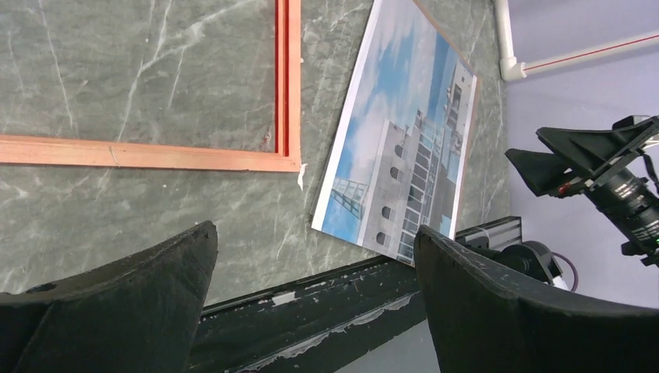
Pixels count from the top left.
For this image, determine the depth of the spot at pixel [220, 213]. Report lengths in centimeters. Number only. 33.0
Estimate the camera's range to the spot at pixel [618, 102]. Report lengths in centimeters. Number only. 64.9
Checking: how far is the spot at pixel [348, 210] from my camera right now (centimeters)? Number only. 42.3
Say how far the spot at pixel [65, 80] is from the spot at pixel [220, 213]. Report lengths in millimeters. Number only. 161
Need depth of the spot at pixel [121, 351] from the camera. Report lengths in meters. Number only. 0.080
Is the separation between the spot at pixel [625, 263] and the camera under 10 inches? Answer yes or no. no
